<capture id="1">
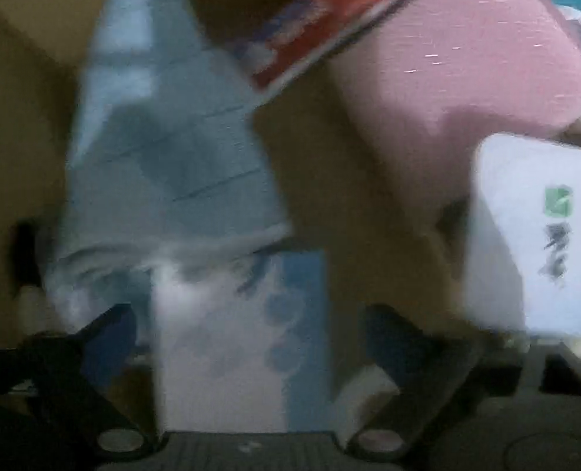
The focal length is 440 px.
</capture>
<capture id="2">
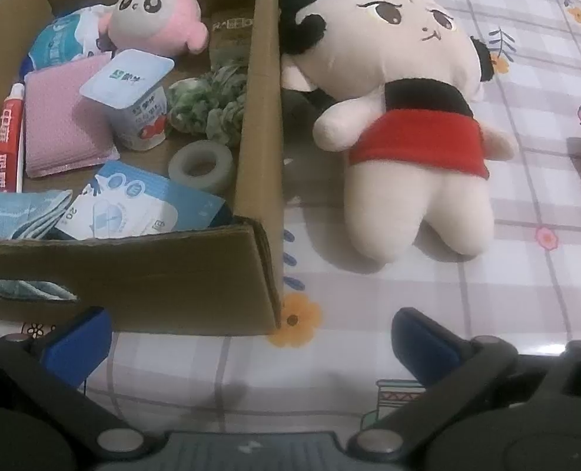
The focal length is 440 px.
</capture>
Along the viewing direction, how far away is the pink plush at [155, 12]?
358 millimetres
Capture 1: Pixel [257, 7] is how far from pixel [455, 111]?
99 millimetres
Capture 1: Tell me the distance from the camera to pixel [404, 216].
180 millimetres
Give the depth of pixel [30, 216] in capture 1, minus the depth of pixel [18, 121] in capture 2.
-191 millimetres
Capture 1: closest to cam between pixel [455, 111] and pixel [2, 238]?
Pixel [2, 238]
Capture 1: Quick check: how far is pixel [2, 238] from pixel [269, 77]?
126 millimetres
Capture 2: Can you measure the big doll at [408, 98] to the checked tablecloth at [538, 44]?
318 millimetres
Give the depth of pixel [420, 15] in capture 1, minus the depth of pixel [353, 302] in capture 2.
-105 millimetres
